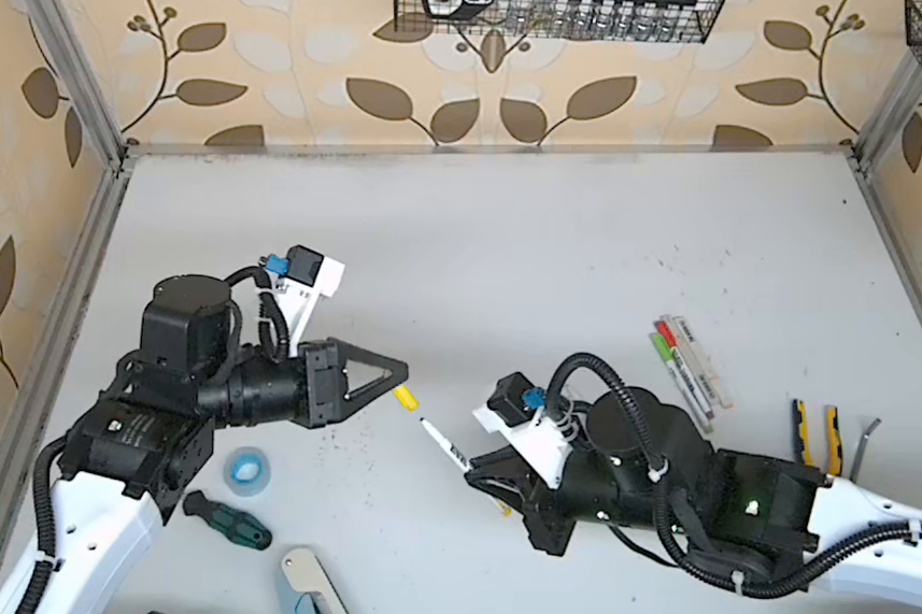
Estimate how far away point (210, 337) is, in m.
0.585
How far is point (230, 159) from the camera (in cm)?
124.7
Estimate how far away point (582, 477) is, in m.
0.626
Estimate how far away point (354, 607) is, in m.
0.820
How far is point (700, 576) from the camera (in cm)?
55.2
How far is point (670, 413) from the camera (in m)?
0.552
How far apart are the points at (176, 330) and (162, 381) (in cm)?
4.3
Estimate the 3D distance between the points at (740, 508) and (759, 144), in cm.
84.3
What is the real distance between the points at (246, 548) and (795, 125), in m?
0.999
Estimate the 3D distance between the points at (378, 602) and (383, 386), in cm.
28.7
